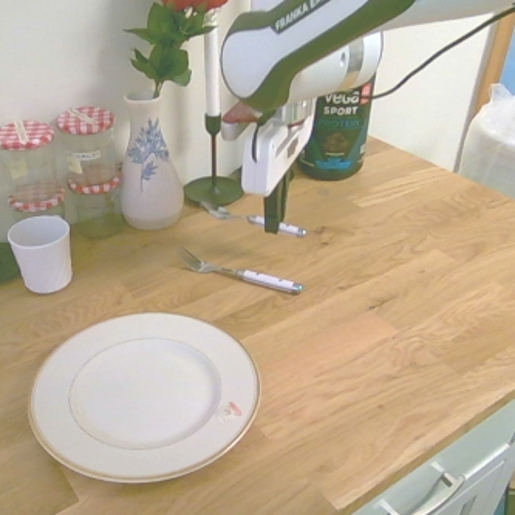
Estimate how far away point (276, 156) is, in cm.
75.1
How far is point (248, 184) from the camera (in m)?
0.748
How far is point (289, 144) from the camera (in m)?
0.792
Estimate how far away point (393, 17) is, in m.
0.477
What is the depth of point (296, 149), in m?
0.824
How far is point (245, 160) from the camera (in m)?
0.734
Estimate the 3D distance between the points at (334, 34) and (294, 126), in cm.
25.6
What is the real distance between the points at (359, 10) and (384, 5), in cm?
2.2
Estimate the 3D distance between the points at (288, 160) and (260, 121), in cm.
10.6
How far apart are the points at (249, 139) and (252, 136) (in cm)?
1.8
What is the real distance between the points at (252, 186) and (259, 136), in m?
0.062
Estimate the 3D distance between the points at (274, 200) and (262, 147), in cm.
13.4
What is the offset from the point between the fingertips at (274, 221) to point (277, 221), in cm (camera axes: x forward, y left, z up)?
-1.6, -0.3, -0.2
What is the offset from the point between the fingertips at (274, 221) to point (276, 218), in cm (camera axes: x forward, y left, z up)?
-1.9, 0.0, 0.2
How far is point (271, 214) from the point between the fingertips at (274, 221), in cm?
2.4
